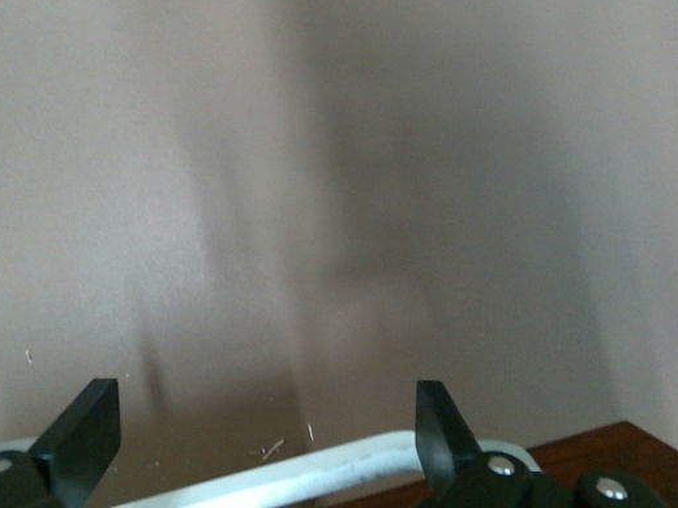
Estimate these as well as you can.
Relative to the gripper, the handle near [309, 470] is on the right.
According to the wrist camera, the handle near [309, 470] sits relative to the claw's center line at 2.2 centimeters down.
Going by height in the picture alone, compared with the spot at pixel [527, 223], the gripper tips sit lower.
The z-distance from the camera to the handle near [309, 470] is 15.8 centimeters.
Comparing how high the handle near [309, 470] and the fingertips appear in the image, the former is lower.
